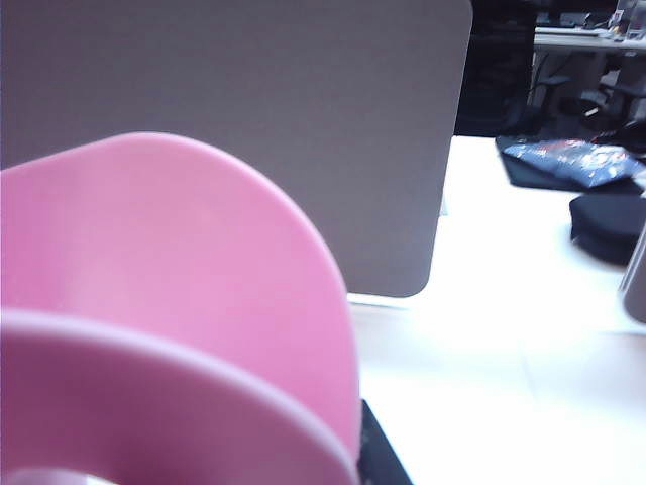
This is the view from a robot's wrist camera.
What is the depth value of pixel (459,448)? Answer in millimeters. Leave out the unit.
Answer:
382
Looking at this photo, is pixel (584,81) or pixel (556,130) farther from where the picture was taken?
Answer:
pixel (584,81)
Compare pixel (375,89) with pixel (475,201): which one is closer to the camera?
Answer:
pixel (375,89)
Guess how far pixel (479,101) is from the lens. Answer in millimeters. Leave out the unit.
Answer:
2624
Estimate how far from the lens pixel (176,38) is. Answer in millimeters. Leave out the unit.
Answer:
411
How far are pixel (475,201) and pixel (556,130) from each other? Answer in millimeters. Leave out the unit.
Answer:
2337
